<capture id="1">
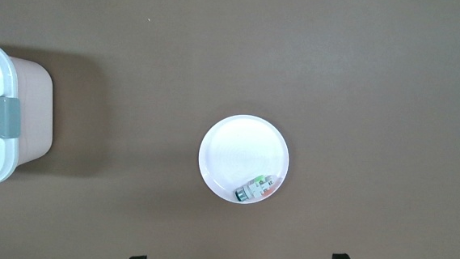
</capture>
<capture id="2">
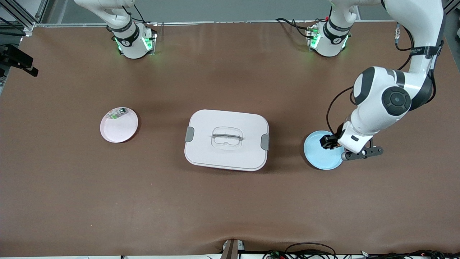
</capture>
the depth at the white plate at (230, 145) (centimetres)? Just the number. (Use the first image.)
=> 65.1
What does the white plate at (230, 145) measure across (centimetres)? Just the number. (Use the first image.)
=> 18.6
